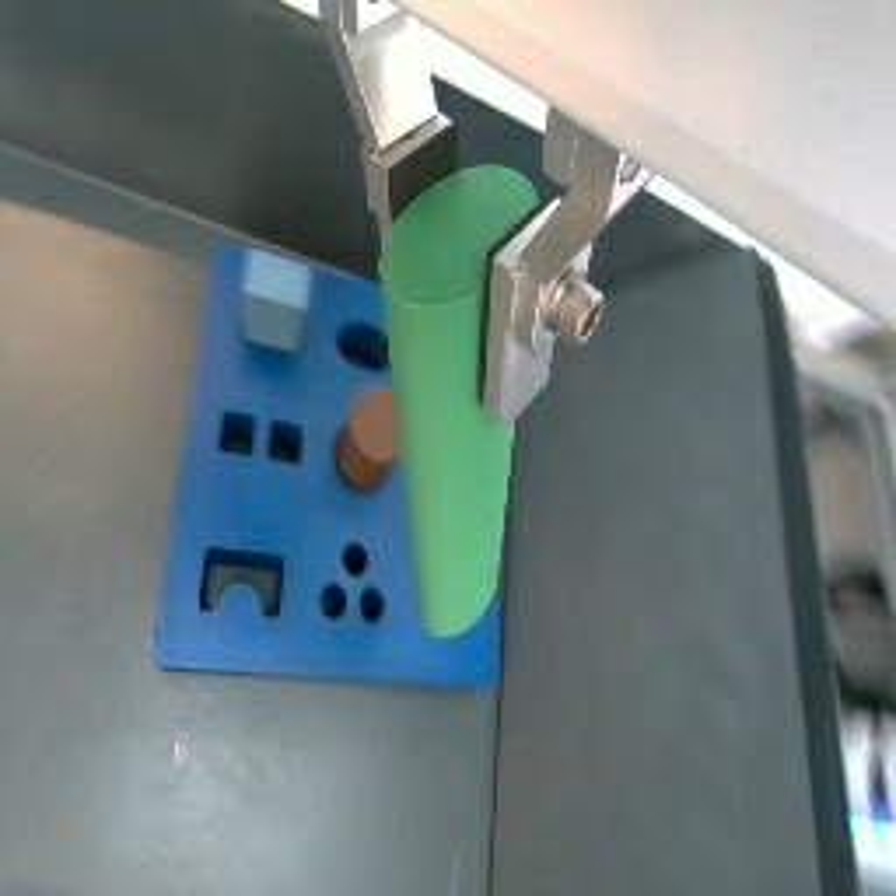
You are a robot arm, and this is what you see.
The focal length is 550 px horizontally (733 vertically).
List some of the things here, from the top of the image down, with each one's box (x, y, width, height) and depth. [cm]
- blue peg board: [154, 245, 343, 441], 38.0 cm
- light blue block: [242, 248, 70, 106], 35.8 cm
- brown cylinder peg: [336, 385, 63, 105], 35.5 cm

